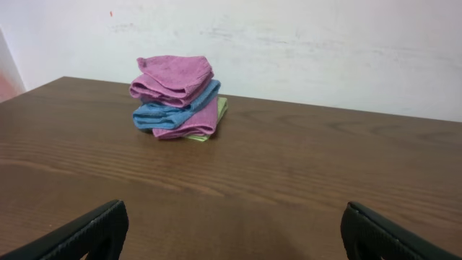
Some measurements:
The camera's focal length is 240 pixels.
Measured left/right from the fingertips, the lime-green cloth at (224, 108) sits 2.0 cm left.
Measured from the camera, the blue cloth at (154, 115) is 40.4 cm away.
Seen from the camera, the lime-green cloth at (224, 108) lies at a depth of 53.0 cm.
Relative to the end effector, the blue cloth at (154, 115) falls on the left.
